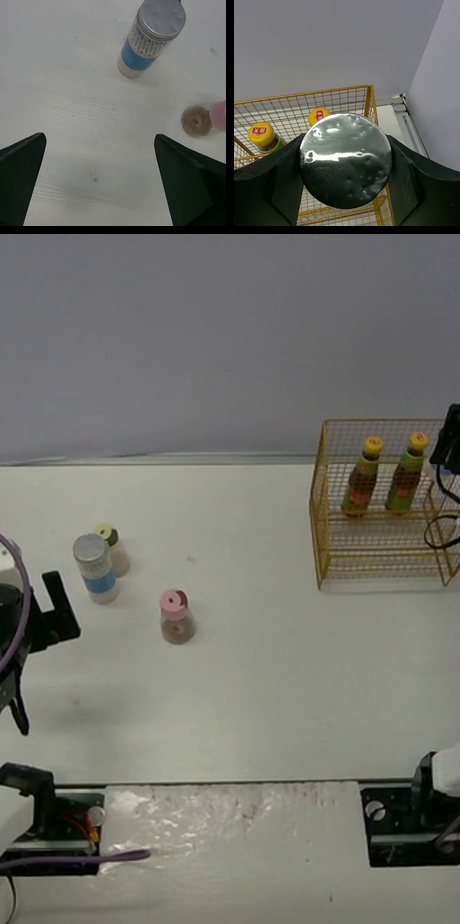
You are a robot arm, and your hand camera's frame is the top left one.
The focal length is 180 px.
Measured from the fingertips, the pink-capped bottle near (221, 117) is 20 cm away.
Compared with the jaws, the silver-lidded blue-label bottle near (150, 38) is off to the right.
Along the tool axis, the silver-lidded blue-label bottle near (150, 38) sits beyond the tool tip by 13 cm.
